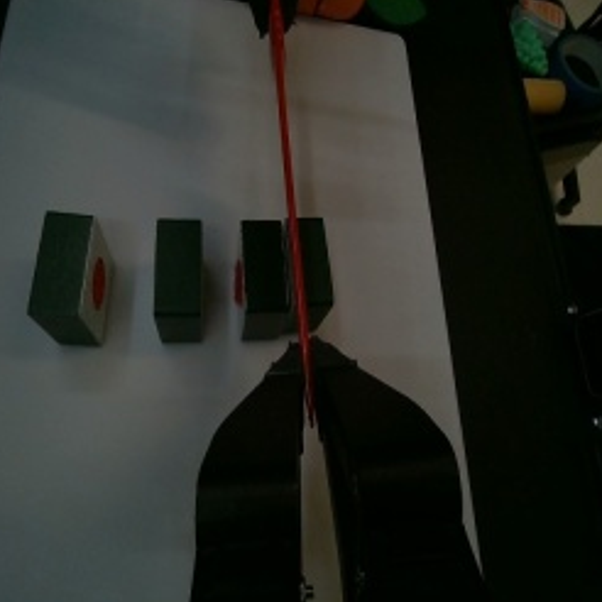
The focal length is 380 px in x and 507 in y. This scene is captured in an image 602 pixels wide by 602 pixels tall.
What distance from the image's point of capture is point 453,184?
253mm

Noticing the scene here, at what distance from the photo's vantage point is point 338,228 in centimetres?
22.6

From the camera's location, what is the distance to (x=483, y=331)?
0.744ft

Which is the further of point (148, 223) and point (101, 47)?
point (101, 47)

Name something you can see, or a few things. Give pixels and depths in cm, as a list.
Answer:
- white cutting board [133,133]: 21.5 cm
- dark green toy sushi roll [316,275]: 17.0 cm

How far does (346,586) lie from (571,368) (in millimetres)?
204

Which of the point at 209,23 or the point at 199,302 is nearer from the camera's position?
the point at 199,302

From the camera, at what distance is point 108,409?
174 mm

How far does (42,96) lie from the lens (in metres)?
0.210

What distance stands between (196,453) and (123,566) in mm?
45

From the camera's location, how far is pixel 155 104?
223 millimetres

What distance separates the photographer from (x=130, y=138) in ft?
0.702

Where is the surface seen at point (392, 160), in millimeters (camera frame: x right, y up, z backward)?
(60, 69, -248)

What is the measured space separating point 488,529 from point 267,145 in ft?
0.665

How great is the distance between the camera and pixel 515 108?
28.6 cm

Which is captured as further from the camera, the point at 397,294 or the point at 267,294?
the point at 397,294

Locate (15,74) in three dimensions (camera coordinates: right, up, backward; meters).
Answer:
(-0.161, 0.096, -0.211)

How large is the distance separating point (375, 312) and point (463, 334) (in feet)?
0.182
